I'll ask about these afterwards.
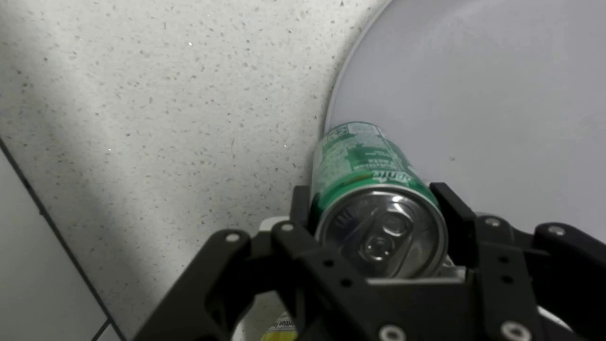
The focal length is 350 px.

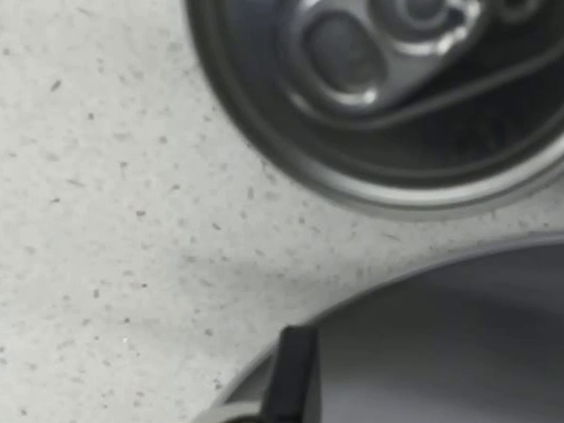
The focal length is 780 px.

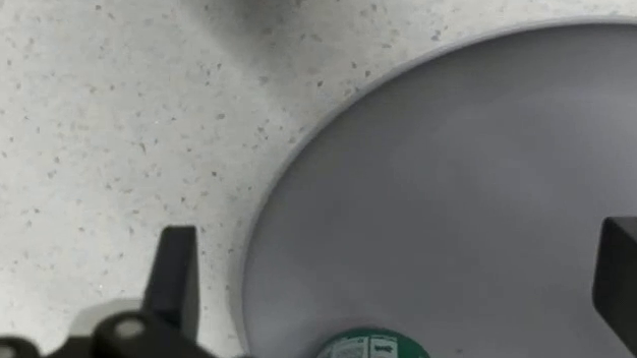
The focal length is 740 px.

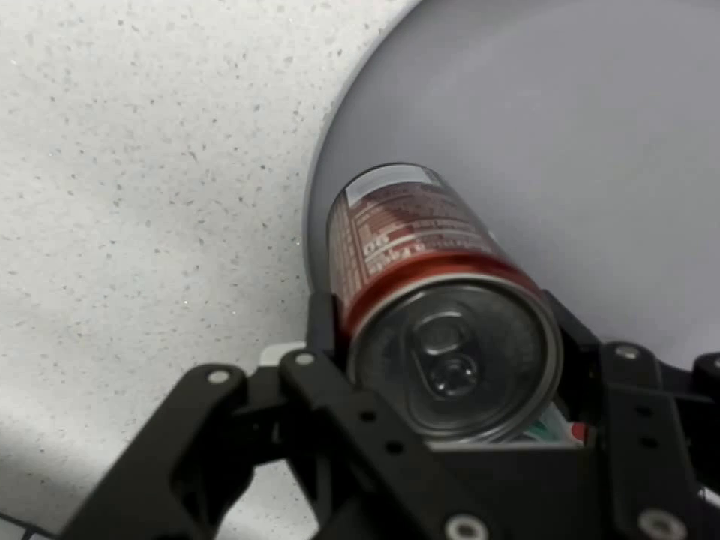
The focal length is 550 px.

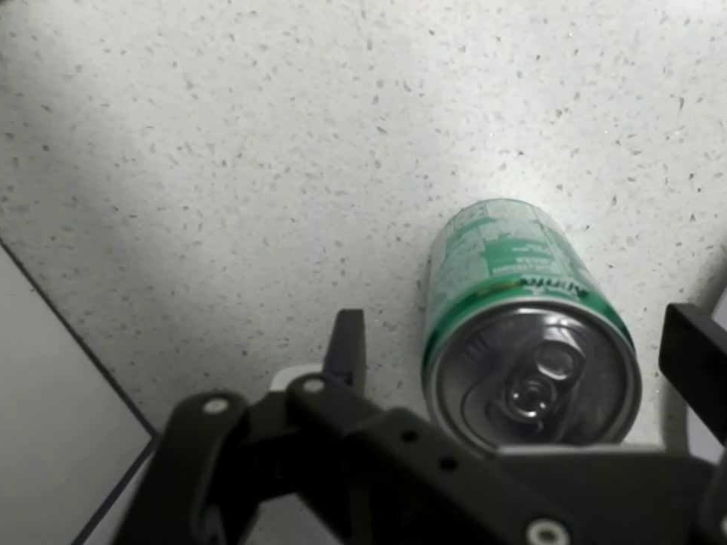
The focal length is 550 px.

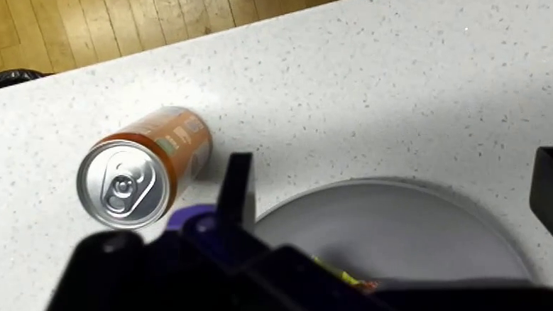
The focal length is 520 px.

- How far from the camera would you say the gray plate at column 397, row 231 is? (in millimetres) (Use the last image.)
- 393 mm
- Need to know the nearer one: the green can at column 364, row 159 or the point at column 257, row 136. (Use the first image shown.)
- the green can at column 364, row 159
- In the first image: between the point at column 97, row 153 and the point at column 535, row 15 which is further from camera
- the point at column 97, row 153
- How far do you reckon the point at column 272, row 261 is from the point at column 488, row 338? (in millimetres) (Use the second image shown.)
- 68 mm
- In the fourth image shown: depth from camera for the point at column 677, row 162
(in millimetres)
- 257 mm
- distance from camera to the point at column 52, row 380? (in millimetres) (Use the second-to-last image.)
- 257 mm
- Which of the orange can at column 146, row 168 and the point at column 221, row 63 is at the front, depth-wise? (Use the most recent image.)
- the orange can at column 146, row 168
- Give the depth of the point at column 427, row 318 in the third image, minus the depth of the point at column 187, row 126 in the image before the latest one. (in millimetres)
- 106 mm
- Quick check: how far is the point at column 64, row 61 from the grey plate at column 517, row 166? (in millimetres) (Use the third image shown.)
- 185 mm
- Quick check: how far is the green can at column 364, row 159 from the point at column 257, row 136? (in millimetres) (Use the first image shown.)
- 116 mm
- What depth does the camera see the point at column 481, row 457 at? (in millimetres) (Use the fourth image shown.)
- 95 mm
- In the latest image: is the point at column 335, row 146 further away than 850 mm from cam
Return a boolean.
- false
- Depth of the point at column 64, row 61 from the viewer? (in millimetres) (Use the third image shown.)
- 290 mm
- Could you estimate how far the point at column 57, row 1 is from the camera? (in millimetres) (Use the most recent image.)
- 1248 mm
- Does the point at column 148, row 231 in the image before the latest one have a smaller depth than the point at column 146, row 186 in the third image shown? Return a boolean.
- true
